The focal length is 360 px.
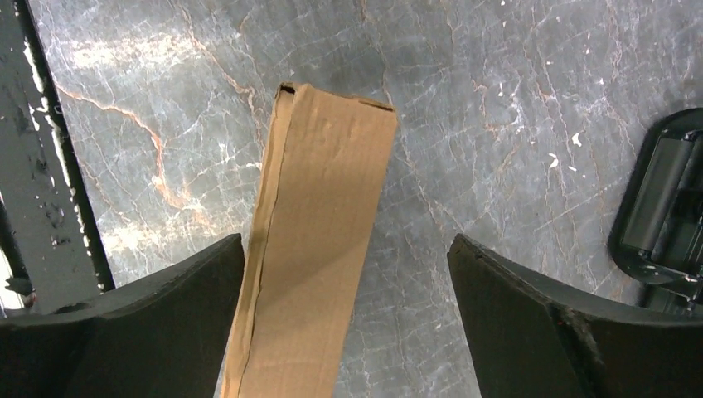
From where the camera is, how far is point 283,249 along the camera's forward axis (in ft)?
0.461

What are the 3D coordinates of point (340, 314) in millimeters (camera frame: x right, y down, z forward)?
(-4, 51, 161)

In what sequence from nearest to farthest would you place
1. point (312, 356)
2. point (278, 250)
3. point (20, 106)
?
point (278, 250) < point (312, 356) < point (20, 106)

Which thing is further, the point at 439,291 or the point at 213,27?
the point at 439,291

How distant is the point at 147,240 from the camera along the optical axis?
237 mm

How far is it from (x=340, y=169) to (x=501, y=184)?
177 millimetres

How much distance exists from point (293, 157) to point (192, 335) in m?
0.067

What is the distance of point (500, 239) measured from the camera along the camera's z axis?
0.929 ft

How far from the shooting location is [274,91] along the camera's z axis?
0.232 meters

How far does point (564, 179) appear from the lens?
11.12 inches

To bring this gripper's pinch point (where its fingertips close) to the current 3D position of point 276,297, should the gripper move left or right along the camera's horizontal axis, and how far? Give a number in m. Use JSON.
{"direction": "left", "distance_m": 0.028}

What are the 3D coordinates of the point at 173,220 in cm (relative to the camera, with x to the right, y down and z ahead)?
(-11.7, 1.4, 23.7)

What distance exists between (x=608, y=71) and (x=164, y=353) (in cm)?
33.3

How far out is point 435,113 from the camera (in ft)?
0.831

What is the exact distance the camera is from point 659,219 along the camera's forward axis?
27.5 cm

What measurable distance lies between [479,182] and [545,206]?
0.063m

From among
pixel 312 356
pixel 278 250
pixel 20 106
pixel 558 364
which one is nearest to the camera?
pixel 558 364

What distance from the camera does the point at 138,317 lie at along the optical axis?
0.074 metres

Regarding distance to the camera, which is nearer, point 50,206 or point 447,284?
point 50,206

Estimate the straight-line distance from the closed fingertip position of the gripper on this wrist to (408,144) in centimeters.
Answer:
12.7

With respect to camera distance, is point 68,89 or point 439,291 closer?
point 68,89

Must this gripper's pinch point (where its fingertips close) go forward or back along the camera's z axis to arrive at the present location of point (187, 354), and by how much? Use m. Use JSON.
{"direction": "back", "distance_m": 0.053}

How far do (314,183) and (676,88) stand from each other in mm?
321

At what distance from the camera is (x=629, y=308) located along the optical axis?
75 mm

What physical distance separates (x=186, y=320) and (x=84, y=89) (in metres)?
0.191

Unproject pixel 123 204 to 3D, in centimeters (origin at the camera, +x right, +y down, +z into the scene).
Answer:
(-14.6, 0.3, 23.0)

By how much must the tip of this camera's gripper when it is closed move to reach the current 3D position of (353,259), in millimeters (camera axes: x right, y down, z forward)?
(3, 9, 7)
